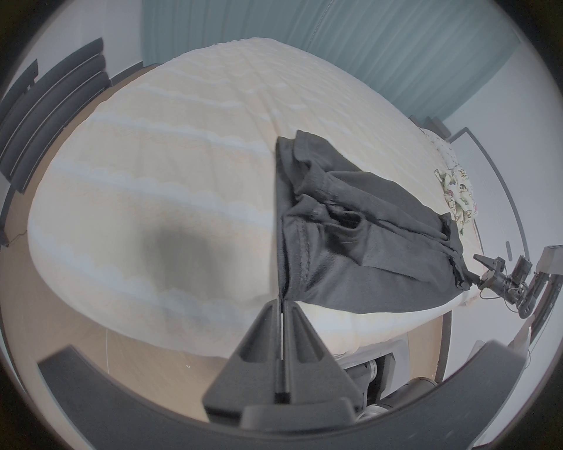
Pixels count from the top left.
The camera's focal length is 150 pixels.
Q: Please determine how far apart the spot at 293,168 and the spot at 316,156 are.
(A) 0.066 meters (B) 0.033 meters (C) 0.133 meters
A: B
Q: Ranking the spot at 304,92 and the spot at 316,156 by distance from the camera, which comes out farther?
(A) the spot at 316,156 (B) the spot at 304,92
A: B
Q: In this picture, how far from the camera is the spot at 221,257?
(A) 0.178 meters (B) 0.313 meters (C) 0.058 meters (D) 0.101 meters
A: D
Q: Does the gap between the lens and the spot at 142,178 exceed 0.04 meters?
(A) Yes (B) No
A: A
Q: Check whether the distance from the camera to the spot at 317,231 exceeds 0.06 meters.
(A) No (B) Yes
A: B
